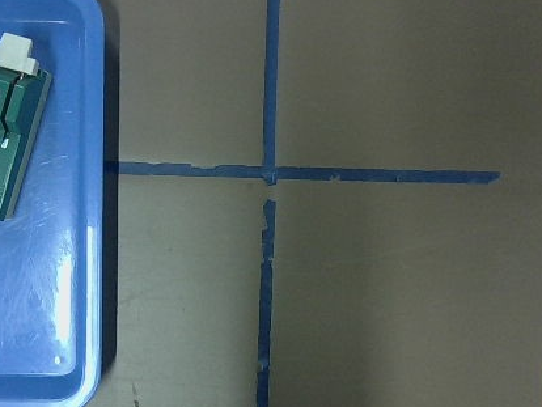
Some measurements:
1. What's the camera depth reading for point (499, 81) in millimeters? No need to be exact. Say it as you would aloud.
five hundred eleven millimetres
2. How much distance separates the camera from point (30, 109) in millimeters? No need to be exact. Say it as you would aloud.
four hundred forty-eight millimetres
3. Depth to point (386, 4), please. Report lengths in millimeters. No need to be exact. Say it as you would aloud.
five hundred four millimetres
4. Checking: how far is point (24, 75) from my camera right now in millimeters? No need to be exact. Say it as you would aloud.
four hundred forty millimetres
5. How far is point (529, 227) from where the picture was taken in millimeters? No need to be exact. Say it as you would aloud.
five hundred thirteen millimetres
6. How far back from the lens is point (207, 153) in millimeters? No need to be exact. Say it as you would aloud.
four hundred eighty-nine millimetres
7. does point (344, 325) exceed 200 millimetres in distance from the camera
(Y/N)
Y
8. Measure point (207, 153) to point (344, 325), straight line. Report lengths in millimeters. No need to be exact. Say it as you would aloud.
one hundred seventy-nine millimetres
